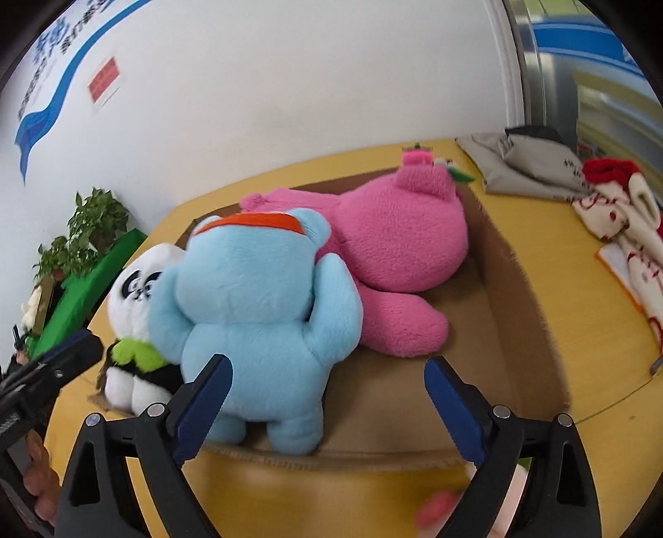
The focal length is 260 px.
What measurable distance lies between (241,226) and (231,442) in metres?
0.179

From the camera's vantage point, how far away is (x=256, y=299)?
0.553 feet

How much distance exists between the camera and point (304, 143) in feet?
2.435

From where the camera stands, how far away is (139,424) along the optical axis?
0.188 feet

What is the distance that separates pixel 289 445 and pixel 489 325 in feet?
0.707

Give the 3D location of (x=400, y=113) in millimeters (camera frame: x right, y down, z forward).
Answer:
(214, -523, 629)

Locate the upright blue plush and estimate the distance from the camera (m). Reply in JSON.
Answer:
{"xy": [253, 315], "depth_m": 0.171}

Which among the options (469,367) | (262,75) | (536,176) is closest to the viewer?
(469,367)

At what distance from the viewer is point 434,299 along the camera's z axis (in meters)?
0.262

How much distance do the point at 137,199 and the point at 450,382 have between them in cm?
135.0

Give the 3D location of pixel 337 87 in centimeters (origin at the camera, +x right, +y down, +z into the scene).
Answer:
(2.1, -59.0, 59.2)

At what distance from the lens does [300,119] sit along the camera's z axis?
0.680 meters

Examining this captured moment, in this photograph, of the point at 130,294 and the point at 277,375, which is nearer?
the point at 277,375

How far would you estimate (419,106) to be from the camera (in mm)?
600

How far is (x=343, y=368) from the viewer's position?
0.775 ft

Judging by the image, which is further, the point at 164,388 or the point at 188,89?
the point at 188,89

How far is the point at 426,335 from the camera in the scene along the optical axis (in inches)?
8.03

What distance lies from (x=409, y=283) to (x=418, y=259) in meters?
0.026
